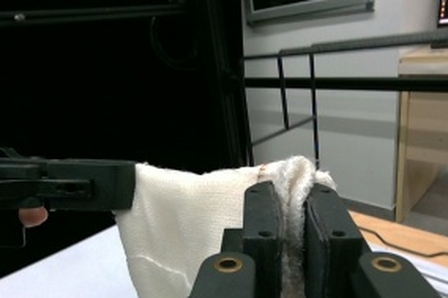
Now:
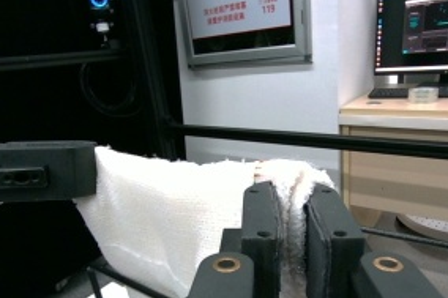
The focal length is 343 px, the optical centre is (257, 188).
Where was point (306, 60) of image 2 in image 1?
[368, 8]
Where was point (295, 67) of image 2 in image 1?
[356, 16]
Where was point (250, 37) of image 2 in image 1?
out of view
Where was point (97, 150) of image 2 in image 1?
moved
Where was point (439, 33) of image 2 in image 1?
out of view
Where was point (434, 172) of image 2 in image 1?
out of view
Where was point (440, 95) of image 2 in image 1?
out of view
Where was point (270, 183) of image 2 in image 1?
moved
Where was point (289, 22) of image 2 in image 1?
out of view
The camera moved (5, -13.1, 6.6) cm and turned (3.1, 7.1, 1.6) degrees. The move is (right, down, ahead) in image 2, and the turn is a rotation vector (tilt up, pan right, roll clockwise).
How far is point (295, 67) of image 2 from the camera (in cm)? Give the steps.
Match in image 1: (356, 16)
Lens distortion: small
Corrected for the turn = (356, 16) rotated by (-3.1, -7.1, -1.6) degrees = (305, 41)
Parallax in y = 41 − 67 = -26 px
Pixels from centre = 41 − 188 = -147 px
Depth = (focal length × move down − pixels from centre × move ahead) / parallax = (343 × (-13.1) − (-147) × 6.6) / (-26) = (-4493.3 − (-970.2)) / (-26) = -3523.1 / (-26) = 135.5 cm
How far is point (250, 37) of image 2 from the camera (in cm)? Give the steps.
Match in image 1: out of view, so can't triangulate
Depth ≈ 137.5 cm
